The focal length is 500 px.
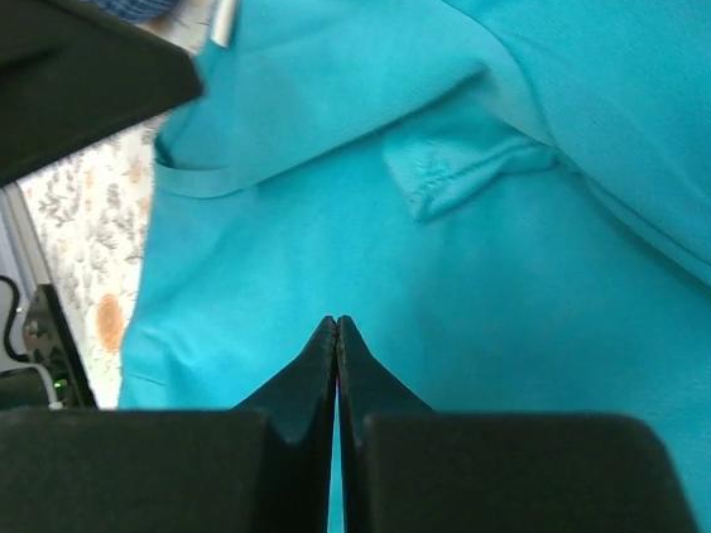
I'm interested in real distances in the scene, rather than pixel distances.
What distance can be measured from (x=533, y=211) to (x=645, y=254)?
0.032 meters

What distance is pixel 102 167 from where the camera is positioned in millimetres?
341

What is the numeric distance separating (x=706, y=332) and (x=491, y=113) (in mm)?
81

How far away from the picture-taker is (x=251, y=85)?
20.9 cm

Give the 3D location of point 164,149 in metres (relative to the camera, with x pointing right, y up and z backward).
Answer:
(-0.110, 0.068, -0.282)

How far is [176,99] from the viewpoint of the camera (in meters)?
0.130

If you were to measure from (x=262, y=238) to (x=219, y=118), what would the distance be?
0.072 meters

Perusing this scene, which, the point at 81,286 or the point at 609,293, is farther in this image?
the point at 81,286

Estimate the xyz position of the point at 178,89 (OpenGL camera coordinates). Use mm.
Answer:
(-47, 47, -130)

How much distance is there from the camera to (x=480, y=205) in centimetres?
15.9

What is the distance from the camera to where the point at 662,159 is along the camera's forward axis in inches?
4.85

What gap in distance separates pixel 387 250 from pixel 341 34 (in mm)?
80

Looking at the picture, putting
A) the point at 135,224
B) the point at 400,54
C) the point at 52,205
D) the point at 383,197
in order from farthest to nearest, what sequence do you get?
the point at 52,205 → the point at 135,224 → the point at 383,197 → the point at 400,54

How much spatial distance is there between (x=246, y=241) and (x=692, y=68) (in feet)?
0.587

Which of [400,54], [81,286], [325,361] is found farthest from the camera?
[81,286]

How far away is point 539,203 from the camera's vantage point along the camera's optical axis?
0.484 feet

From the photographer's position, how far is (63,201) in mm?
386

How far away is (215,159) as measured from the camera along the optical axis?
0.254m

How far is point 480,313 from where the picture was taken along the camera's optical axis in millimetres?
159

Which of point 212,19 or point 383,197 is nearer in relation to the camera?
point 383,197

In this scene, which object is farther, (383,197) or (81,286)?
(81,286)

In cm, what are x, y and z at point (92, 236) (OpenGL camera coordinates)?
(-19.0, 2.2, -35.2)

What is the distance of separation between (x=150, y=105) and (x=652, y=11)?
4.96 inches
